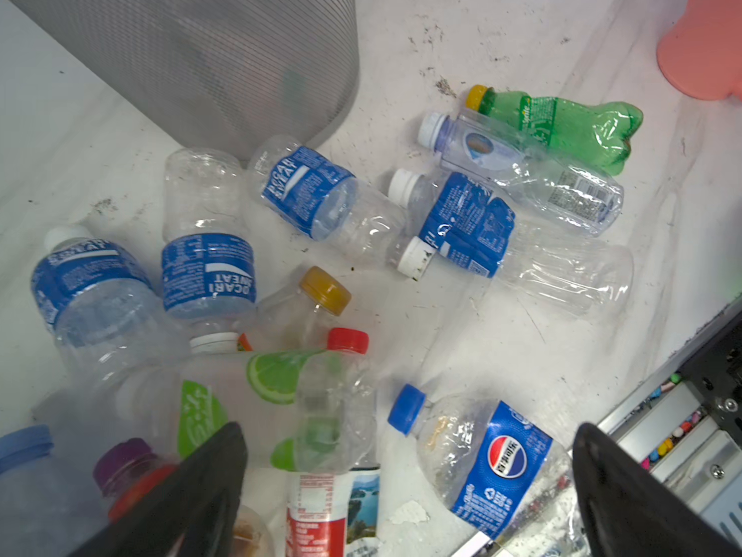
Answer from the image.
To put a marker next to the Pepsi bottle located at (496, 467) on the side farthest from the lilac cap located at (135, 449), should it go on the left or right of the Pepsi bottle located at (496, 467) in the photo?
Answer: right
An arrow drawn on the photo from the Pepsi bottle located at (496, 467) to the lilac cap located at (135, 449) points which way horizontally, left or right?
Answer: left
